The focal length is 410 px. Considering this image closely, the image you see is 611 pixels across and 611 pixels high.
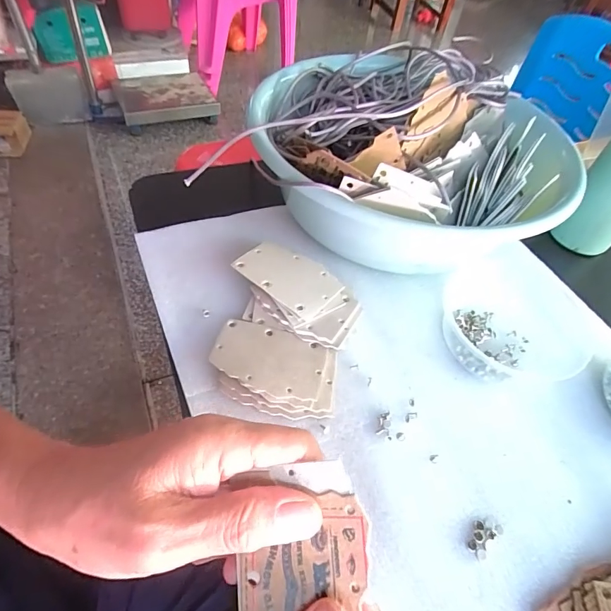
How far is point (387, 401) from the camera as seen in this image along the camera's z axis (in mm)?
307

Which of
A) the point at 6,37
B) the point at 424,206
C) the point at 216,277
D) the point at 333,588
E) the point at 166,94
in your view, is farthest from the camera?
the point at 166,94

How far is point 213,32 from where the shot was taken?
76.31 inches

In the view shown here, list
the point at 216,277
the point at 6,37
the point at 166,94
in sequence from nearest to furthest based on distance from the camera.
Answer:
1. the point at 216,277
2. the point at 6,37
3. the point at 166,94

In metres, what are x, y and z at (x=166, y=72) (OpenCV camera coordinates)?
(-0.665, -1.113, 1.946)

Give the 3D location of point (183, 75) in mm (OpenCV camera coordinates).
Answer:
(-584, -1106, 1957)

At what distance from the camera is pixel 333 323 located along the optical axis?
0.327 meters

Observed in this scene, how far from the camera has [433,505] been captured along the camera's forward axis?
0.267m

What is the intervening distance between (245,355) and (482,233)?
19.5 cm

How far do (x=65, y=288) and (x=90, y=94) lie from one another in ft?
3.313

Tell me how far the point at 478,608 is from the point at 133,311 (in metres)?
1.180

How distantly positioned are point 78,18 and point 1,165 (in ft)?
2.232

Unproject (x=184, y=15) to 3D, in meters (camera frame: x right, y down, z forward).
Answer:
(-0.611, -1.463, 2.060)

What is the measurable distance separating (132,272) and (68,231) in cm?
29.3

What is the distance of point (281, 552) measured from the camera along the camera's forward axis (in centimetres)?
17.3

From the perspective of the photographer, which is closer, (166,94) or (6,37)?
(6,37)

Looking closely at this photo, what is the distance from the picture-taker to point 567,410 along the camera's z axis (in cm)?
32.0

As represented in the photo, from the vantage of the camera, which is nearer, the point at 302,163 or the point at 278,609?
the point at 278,609

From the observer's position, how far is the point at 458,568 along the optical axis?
0.246m

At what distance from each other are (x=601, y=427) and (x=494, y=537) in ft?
0.434

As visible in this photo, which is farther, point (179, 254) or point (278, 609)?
point (179, 254)

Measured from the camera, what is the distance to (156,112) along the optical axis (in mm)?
1776

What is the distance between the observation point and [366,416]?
0.298 m
